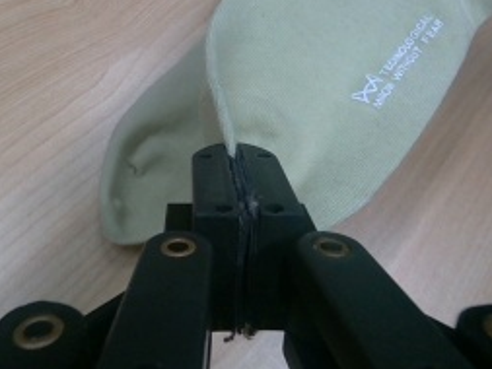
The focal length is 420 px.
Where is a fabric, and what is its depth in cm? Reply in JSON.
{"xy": [317, 78], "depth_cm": 12.3}
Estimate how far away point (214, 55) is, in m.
0.116
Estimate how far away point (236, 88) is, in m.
0.116
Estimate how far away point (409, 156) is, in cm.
23.5
